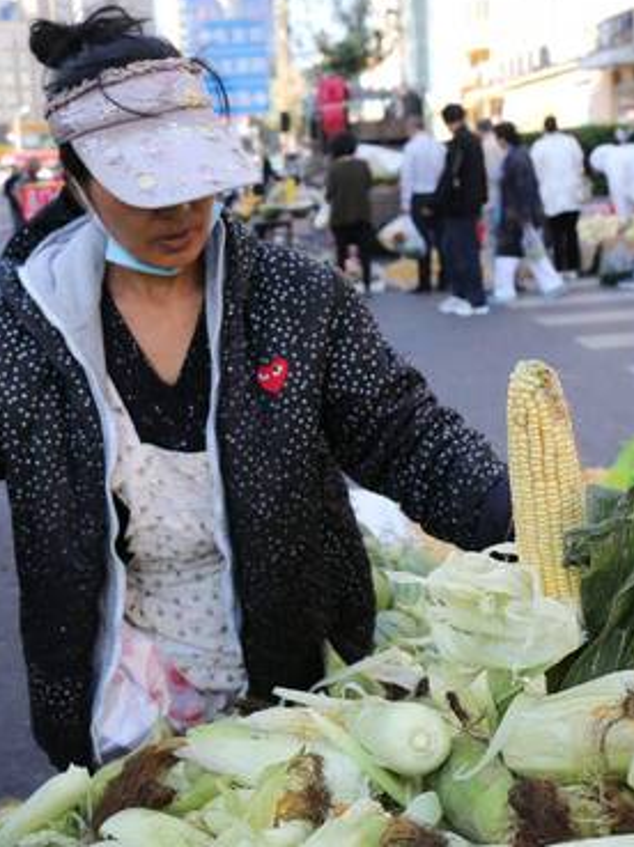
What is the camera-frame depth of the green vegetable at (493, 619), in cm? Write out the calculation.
Opposite edges: (423, 611), (578, 612)
Physical size across the line of sight ≈ 17.6 cm
Size in the image = sqrt((578 - 423)^2 + (612 - 611)^2) = 155 px
Focal length ≈ 1030 px
Depth = focal length * physical size / size in the image = 1030 * 17.6 / 155 = 117.0 cm
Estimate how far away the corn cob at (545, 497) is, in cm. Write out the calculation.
Opposite edges: (534, 360), (558, 599)
Physical size across the line of sight ≈ 29.1 cm
Size in the image = sqrt((558 - 534)^2 + (599 - 360)^2) = 240 px
Depth = focal length * physical size / size in the image = 1030 * 29.1 / 240 = 124.9 cm
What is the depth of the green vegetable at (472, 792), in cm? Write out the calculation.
Opposite edges: (471, 735), (471, 840)
Physical size across the line of sight ≈ 11.4 cm
Size in the image = 840 - 735 = 105 px
Depth = focal length * physical size / size in the image = 1030 * 11.4 / 105 = 111.8 cm
